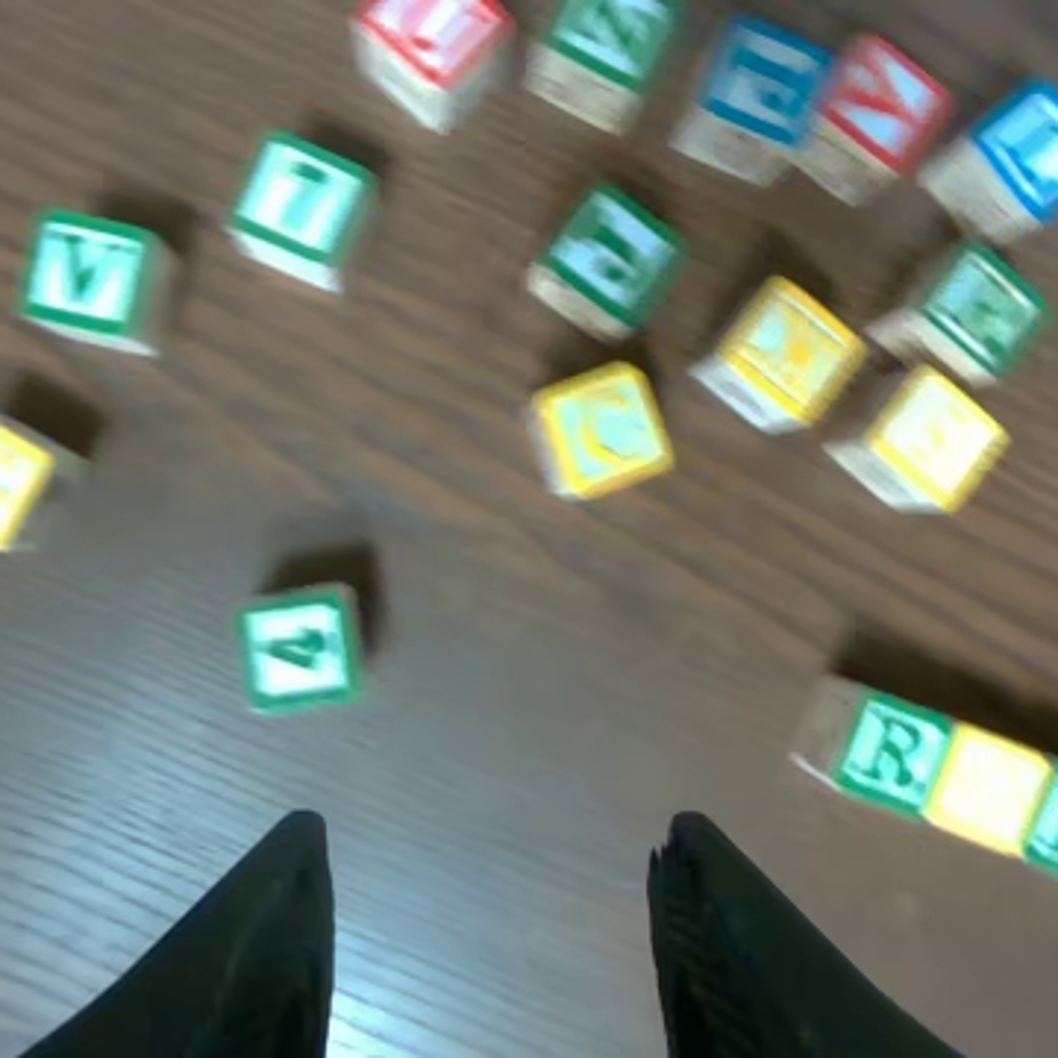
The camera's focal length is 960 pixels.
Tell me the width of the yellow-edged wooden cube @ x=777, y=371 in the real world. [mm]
Roughly 36 millimeters.
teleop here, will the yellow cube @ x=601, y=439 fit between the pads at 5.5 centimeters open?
Yes.
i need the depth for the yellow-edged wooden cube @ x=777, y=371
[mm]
Roughly 270 millimeters.
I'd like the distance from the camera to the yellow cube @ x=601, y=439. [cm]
Roughly 27 centimeters.
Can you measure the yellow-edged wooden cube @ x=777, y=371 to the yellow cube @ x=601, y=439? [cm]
Roughly 5 centimeters.
